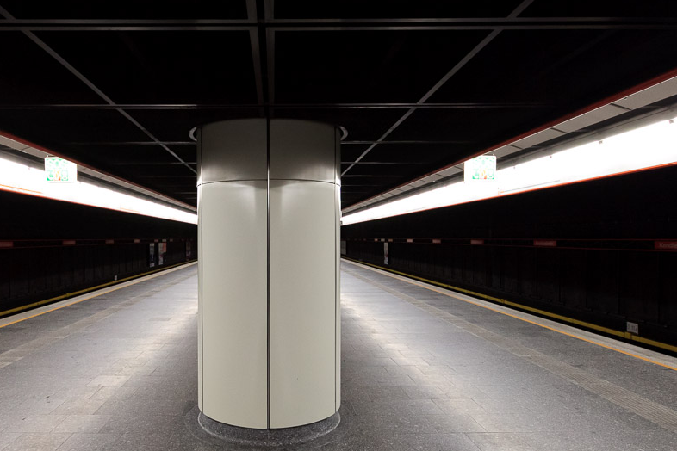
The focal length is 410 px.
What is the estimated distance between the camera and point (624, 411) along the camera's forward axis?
16.9ft

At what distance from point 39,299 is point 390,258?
69.2ft

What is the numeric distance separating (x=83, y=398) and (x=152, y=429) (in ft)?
4.60

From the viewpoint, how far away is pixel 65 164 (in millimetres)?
7766

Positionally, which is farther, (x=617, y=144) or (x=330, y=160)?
(x=617, y=144)

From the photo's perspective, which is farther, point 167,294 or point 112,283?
point 112,283

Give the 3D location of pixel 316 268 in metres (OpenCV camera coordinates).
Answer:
(-0.26, 0.45, 4.27)

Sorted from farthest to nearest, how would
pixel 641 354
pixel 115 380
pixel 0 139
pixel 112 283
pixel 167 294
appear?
pixel 112 283 > pixel 167 294 > pixel 641 354 > pixel 0 139 > pixel 115 380

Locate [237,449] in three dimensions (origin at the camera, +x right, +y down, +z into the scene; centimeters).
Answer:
(-98, 215, 367)

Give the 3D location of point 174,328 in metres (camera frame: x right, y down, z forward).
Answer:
(-3.75, 2.34, 8.67)

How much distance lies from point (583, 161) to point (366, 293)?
936cm

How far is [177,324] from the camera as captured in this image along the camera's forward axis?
29.6 feet

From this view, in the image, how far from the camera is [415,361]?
6.96 m

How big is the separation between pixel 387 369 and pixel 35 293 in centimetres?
1132

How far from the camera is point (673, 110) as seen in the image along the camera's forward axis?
651 cm

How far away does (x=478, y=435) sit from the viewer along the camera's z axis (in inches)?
170

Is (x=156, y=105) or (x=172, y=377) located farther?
(x=172, y=377)

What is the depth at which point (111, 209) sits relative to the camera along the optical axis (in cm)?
1089

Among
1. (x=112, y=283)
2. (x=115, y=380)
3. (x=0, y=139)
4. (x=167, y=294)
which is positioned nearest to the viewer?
(x=115, y=380)

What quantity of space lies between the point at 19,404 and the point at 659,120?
9.22m

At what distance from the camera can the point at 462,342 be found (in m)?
8.52

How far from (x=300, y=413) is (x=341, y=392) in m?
1.33

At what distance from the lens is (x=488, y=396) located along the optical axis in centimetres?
549
